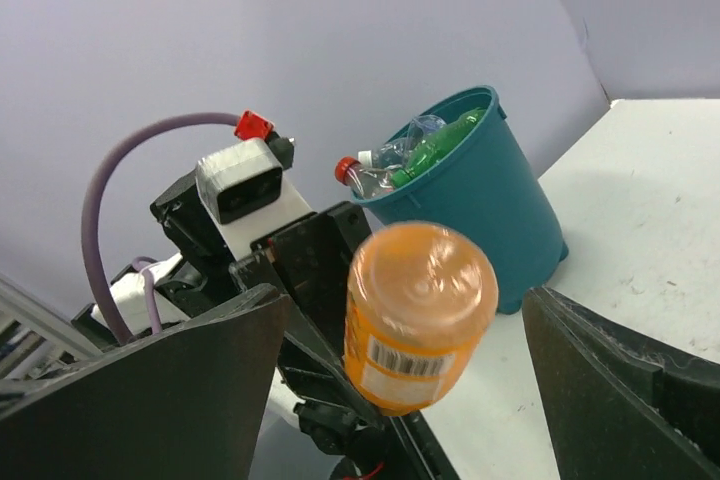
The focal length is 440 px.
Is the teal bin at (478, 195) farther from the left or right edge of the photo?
Left.
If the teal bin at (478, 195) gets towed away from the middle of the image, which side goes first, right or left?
Right.
